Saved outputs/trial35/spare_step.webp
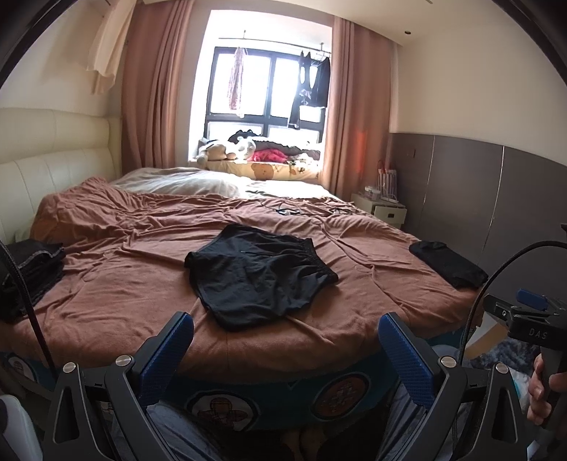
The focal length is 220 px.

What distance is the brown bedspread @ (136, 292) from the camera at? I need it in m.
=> 0.41 metres
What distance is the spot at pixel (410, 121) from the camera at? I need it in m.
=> 1.74 metres
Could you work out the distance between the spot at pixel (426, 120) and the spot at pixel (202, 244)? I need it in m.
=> 2.05 metres
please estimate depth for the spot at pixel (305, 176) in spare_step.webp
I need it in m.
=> 2.03 metres
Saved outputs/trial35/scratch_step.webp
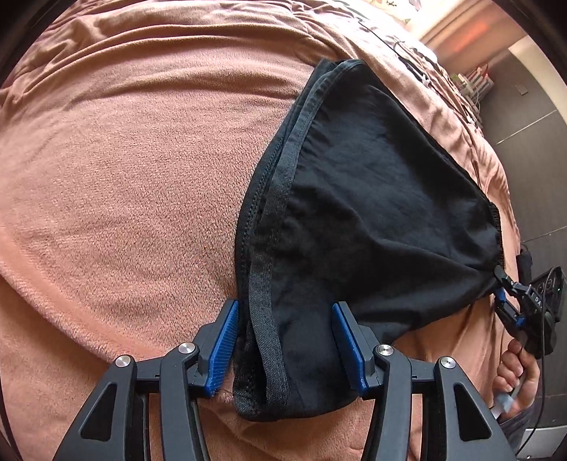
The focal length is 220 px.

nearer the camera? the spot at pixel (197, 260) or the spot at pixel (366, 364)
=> the spot at pixel (366, 364)
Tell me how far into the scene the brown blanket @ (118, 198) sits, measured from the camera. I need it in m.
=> 0.10 metres
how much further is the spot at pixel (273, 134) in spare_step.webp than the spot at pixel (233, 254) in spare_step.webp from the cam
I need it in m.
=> 1.91 metres
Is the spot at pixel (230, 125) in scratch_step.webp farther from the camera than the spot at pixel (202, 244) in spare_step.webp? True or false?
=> false
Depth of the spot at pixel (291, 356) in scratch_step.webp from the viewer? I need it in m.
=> 0.10 metres
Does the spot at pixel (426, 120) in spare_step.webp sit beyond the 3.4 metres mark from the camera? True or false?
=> false
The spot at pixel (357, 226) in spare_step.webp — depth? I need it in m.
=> 0.94 metres
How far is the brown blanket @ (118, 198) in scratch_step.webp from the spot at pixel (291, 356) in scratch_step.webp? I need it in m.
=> 0.13 metres
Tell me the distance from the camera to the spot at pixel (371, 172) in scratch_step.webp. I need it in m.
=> 0.16 metres
